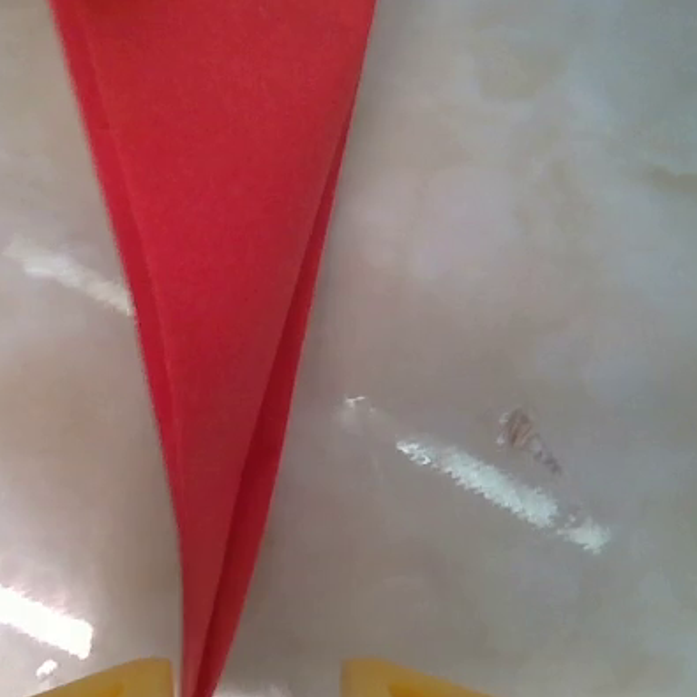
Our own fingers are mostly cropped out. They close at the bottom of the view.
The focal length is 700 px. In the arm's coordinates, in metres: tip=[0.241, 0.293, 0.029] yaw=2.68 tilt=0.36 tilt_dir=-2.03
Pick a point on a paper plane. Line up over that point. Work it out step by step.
Paper plane: pixel (219, 228)
Going straight down, the gripper lands at: (258, 634)
Gap right in the image ≈ -0.005 m
Gap up in the image ≈ 0.064 m
Image right, in the arm's axes = (cos(yaw), sin(yaw)) = (cos(2.68), sin(2.68)) = (-0.895, 0.445)
Image up, in the arm's axes = (-sin(yaw), cos(yaw)) = (-0.445, -0.895)
Move = gap right * image right + gap up * image up = -0.005 * (-0.895, 0.445) + 0.064 * (-0.445, -0.895) = (-0.024, -0.060) m
Target = tip + move = (0.241, 0.293) + (-0.024, -0.060) = (0.217, 0.233) m
Length of the move = sqrt((-0.024)^2 + (-0.060)^2) = 0.065 m
Lined up before moving (within 0.02 m)? 0.065 >= 0.02, so no
